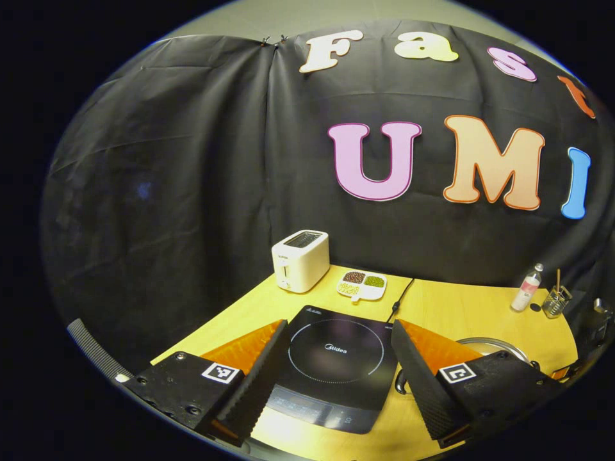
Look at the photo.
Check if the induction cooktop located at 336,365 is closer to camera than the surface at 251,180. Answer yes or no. Yes
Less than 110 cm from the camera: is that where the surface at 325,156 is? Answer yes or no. Yes
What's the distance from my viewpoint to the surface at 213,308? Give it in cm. Roughly 72.9 cm
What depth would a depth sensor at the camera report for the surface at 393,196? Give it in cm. Roughly 59.8 cm
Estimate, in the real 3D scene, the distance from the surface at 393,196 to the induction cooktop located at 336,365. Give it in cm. Roughly 55.4 cm
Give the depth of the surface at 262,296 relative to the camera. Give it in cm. Roughly 60.4 cm
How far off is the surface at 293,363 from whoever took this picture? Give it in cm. Roughly 31.8 cm
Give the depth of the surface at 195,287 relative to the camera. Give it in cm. Roughly 66.8 cm
